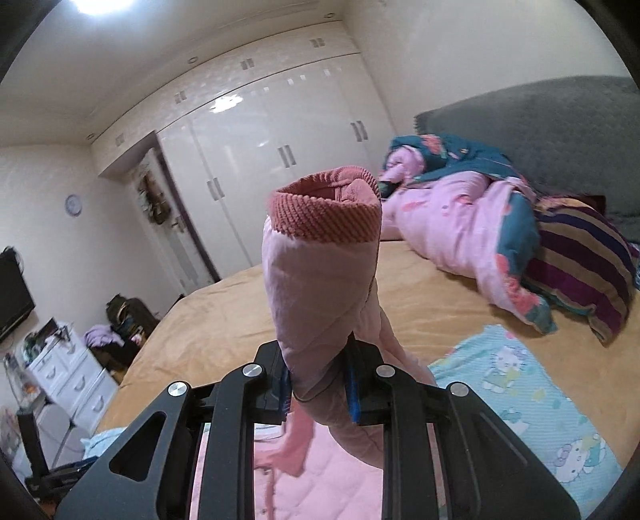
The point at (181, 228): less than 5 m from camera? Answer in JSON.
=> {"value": true}
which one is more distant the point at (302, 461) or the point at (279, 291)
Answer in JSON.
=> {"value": "point at (302, 461)"}
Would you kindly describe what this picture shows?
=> A black gripper holds up a pink garment with a ribbed end in front of a bed in a bedroom with tall white built-in cupboards.
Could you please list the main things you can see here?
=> I can see a bed, a striped pillow, a bunched-up blanket, white wardrobes, a chest of drawers, a pink sleeve-like garment and a black gripper.
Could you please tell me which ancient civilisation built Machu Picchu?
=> The Inca
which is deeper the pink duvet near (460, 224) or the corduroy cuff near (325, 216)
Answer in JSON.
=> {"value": "pink duvet"}
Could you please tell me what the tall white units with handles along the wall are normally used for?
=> Storing clothes and belongings
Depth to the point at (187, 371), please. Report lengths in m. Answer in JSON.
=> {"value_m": 0.78}
